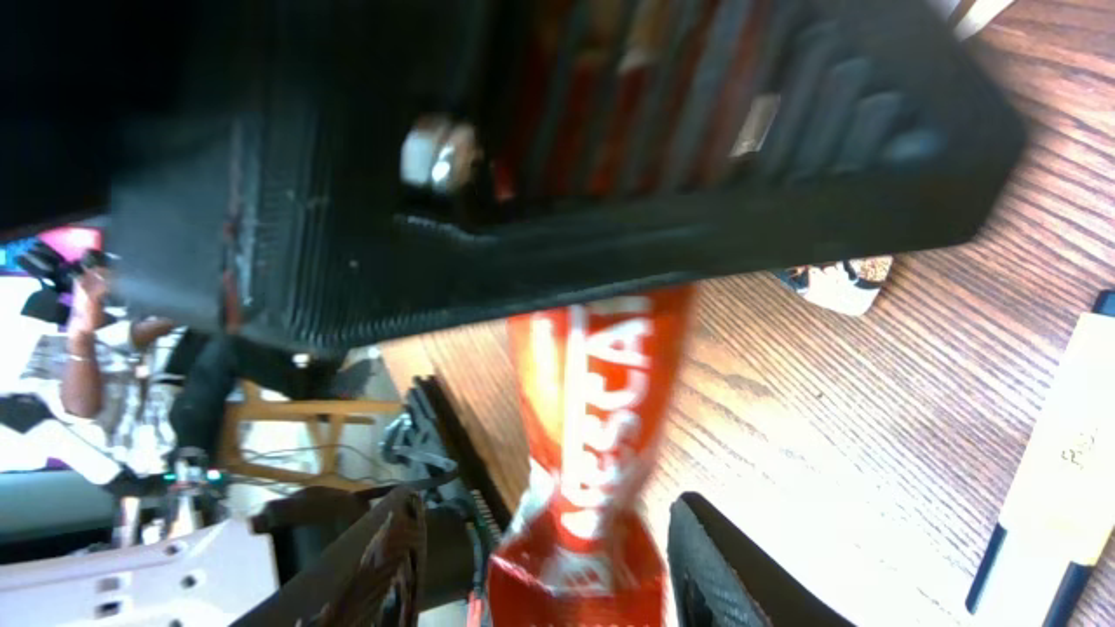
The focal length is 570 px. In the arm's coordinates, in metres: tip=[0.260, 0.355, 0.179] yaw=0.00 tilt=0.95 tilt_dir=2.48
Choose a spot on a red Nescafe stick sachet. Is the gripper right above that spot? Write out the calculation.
Red Nescafe stick sachet: pixel (575, 572)
Spot straight below the gripper: (906, 433)
Gap right in the image ≈ 0.006 m (measured parallel to the ground, though from here the point appears left of the landing spot)
Gap up in the image ≈ -0.007 m
Image right, in the arm's axes = (cos(yaw), sin(yaw)) = (cos(0.00), sin(0.00)) = (1.000, 0.000)
Image up, in the arm's axes = (-sin(yaw), cos(yaw)) = (0.000, 1.000)
Move = gap right × image right + gap up × image up = 0.006 × (1.000, 0.000) + (-0.007) × (0.000, 1.000) = (0.006, -0.007) m
Goal = tip + move = (0.260, 0.355) + (0.006, -0.007) = (0.266, 0.348) m
Length of the move = √(0.006² + (-0.007)²) = 0.009 m
Lined up (within 0.02 m)? 0.009 < 0.02, so yes
